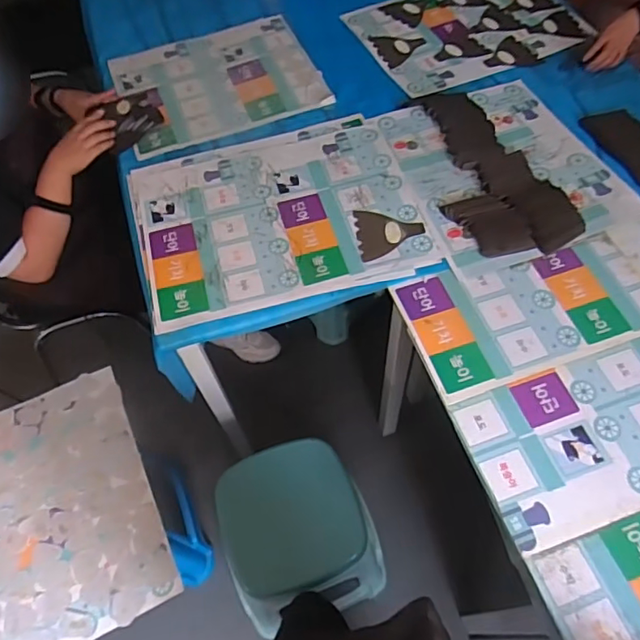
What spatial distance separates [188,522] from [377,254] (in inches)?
33.20

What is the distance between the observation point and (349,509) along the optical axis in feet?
3.559

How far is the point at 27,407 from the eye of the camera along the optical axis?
1.202m

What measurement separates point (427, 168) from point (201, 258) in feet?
1.580

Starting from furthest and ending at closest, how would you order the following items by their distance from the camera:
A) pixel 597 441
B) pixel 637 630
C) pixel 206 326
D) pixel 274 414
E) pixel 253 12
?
pixel 274 414 > pixel 253 12 > pixel 206 326 > pixel 597 441 > pixel 637 630

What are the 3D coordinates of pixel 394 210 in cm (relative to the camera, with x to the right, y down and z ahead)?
(14.3, -21.0, 102.5)

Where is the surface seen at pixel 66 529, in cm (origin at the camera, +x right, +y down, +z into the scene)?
(-49.6, 41.1, 105.2)

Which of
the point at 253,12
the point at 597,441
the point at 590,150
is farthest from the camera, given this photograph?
the point at 253,12

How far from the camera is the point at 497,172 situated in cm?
103.8

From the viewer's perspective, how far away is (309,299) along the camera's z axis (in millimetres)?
948

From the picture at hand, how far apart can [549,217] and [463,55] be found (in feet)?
1.659

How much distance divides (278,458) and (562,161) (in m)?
0.815

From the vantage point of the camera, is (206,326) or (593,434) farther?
(206,326)

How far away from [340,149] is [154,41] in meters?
0.600

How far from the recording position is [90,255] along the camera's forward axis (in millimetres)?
1295

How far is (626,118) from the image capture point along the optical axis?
3.518 feet

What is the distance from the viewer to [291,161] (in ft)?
3.621

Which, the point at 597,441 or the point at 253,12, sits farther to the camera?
the point at 253,12

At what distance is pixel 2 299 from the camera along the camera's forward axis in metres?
1.276

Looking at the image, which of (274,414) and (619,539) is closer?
(619,539)

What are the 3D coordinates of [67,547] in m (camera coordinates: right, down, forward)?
(-0.488, 0.439, 1.037)

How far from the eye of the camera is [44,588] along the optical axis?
1003 millimetres

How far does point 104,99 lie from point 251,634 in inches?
52.81
